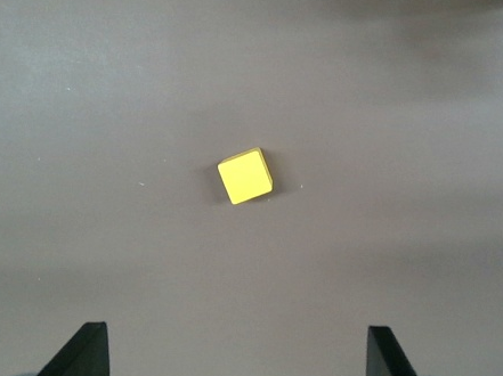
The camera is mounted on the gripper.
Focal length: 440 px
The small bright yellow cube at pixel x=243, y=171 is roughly 0.052 m across.
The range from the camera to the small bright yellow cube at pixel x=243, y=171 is 0.493 m.
